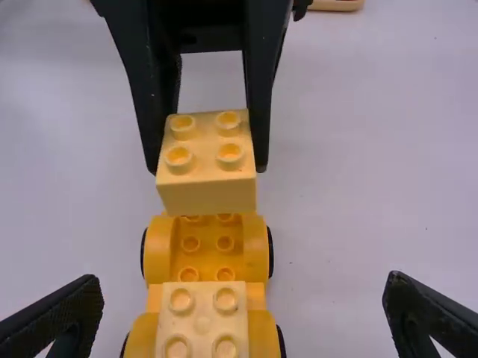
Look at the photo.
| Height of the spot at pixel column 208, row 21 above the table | 0.097 m |
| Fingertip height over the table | 0.054 m |
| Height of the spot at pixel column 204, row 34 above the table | 0.091 m |
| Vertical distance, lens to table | 0.149 m |
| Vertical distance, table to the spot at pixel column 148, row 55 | 0.101 m |
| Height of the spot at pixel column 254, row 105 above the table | 0.089 m |
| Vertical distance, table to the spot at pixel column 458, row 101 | 0.000 m |
